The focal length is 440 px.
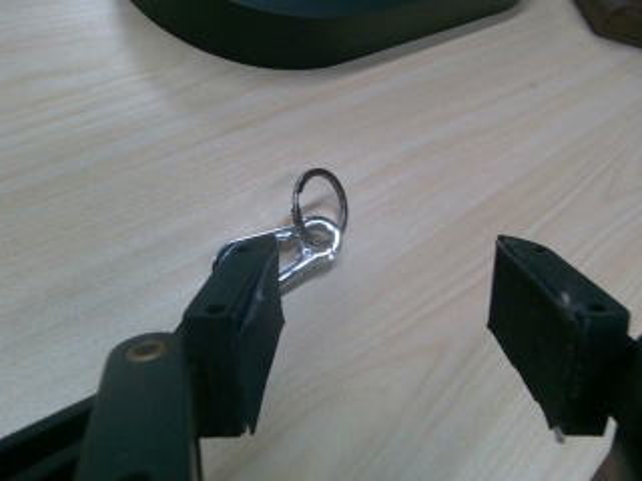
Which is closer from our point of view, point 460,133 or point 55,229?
point 55,229

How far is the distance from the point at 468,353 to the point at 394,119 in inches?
4.56

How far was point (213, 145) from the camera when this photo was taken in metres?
0.180

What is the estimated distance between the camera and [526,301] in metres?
0.084

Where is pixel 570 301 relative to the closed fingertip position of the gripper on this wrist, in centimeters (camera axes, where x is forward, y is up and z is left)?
(-4.2, -0.3, -2.6)

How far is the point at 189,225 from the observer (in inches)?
6.38

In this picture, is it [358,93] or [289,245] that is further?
[358,93]

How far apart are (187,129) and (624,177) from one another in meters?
0.237

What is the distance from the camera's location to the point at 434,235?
0.615 ft

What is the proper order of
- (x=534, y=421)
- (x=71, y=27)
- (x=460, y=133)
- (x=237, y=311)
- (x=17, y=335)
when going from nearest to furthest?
1. (x=237, y=311)
2. (x=17, y=335)
3. (x=534, y=421)
4. (x=71, y=27)
5. (x=460, y=133)

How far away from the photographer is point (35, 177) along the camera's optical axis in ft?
0.512

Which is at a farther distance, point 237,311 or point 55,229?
point 55,229

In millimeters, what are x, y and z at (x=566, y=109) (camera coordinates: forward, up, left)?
(254, 80, -149)

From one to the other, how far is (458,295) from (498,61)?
163 millimetres

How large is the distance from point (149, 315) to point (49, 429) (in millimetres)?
83

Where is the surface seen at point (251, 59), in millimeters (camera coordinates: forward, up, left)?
(201, 83, 31)

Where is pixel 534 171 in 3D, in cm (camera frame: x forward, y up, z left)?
(22.2, 3.6, -11.3)

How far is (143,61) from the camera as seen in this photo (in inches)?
7.47

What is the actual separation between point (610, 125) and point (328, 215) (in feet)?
0.672

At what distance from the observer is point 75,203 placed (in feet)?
0.509

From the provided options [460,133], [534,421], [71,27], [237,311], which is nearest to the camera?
[237,311]

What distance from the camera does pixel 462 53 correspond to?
25.2cm

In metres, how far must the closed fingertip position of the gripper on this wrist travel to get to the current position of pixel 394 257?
0.066

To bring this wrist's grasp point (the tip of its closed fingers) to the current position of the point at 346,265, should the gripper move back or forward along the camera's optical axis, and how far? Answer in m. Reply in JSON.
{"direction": "forward", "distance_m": 0.058}

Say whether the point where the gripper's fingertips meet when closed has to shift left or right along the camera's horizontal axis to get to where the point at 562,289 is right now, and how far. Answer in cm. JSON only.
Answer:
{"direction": "right", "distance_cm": 2.7}

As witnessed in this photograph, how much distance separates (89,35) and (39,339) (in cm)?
13.0

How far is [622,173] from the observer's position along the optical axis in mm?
241
